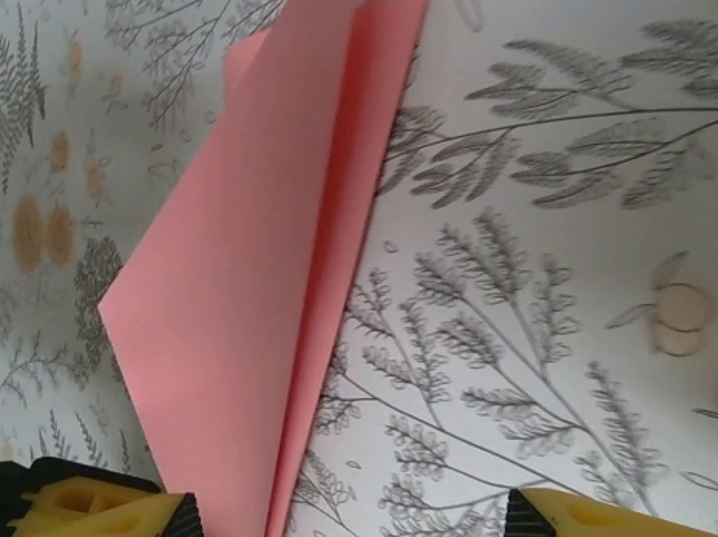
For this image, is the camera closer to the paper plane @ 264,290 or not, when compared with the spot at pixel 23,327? yes
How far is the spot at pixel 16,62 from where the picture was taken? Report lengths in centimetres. 31.7 cm
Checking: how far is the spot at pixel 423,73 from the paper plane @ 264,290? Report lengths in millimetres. 65 mm
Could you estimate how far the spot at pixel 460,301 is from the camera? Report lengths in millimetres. 142 mm
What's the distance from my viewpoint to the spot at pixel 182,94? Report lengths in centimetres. 21.5 cm
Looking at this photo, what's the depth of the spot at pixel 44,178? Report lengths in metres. 0.296 m
